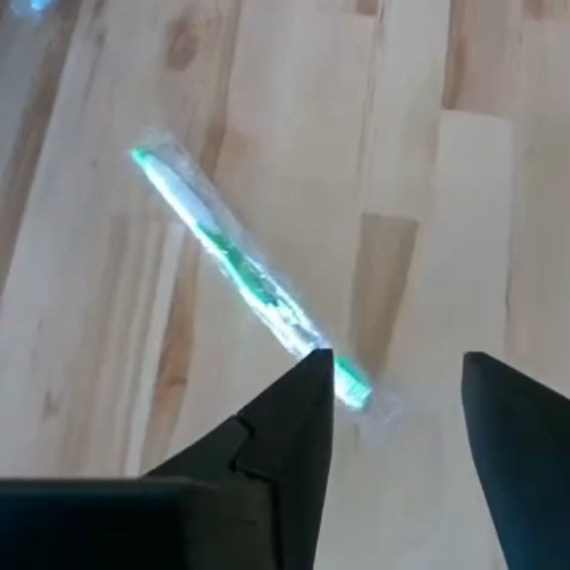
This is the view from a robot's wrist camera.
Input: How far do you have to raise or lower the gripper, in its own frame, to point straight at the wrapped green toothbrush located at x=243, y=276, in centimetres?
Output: down: 2.8 centimeters
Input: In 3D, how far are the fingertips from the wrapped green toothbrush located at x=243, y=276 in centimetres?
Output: 16.9 centimeters
